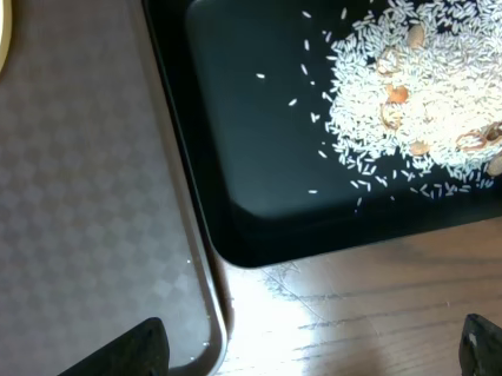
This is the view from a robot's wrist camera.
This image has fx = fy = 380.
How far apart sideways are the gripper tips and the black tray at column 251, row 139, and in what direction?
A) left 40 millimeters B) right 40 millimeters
A
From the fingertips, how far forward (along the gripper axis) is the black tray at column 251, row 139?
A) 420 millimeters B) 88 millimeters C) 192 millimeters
C
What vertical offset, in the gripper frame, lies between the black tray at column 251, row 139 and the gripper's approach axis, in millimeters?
Up 5 millimeters
